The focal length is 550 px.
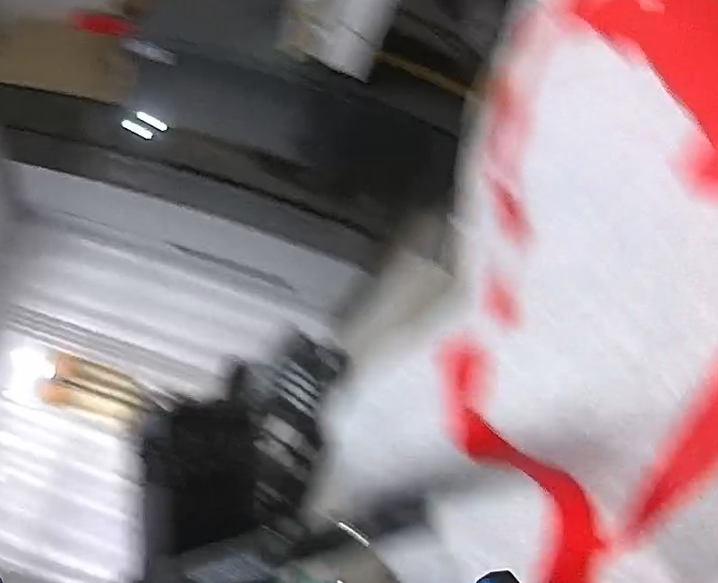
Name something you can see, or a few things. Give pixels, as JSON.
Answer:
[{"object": "hoodie", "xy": [673, 330]}]

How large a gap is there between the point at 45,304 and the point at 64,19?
5.877 ft

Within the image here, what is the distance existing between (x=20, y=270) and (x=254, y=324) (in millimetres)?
1575

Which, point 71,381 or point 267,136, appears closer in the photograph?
point 267,136

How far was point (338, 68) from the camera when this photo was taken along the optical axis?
173.2cm

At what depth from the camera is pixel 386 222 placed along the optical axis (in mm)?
2616

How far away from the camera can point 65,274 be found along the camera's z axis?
315.6cm

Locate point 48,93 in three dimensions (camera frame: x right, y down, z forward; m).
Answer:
(-1.334, -0.987, 2.141)

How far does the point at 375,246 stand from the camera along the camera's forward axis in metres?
2.81

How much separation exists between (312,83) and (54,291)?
227.1 centimetres

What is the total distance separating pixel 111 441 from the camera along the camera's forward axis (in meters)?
2.94

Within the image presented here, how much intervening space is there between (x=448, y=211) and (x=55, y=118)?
187.4 cm

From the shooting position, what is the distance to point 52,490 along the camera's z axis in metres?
2.73

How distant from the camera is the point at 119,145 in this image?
8.133ft

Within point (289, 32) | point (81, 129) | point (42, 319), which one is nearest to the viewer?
point (289, 32)

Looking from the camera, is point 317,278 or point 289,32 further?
point 317,278

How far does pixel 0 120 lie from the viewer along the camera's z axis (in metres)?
2.36

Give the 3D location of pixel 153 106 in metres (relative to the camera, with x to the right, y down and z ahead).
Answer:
(-0.782, -0.786, 2.055)
